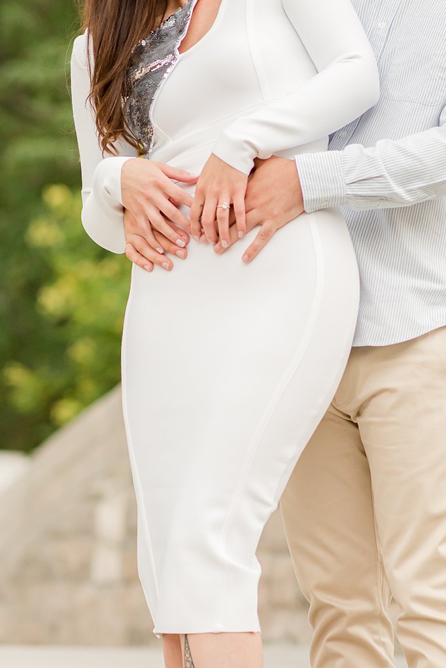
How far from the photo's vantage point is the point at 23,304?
31.4 meters

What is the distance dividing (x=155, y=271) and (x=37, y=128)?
25234 mm

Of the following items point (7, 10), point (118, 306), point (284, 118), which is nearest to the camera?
point (284, 118)

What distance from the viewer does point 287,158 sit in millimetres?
5424

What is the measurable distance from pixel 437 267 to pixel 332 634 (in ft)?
2.36

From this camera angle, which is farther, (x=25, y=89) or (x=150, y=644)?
(x=25, y=89)

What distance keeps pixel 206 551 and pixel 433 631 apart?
0.49m

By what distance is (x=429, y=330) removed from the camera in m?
5.58

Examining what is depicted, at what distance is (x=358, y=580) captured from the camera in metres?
5.86

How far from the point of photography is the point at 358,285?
5.56 m

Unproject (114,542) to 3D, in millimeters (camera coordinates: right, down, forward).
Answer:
(-513, 986, 15317)

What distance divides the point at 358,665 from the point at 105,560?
378 inches

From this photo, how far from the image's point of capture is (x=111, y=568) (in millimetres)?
15310

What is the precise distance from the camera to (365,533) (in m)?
5.87

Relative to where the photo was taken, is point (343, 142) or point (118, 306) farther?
point (118, 306)

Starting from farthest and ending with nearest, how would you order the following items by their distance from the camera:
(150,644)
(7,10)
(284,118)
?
(7,10)
(150,644)
(284,118)

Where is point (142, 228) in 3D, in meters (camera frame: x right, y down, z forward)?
(-0.14, -0.18, 5.47)

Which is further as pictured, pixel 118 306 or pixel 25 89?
pixel 25 89

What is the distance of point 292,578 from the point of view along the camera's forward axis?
1279cm

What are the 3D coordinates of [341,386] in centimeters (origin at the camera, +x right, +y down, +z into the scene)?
(21, 9, 575)

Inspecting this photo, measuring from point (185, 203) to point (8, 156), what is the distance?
2396 centimetres

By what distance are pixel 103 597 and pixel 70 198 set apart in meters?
8.86

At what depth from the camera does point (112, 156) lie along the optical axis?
5838 mm
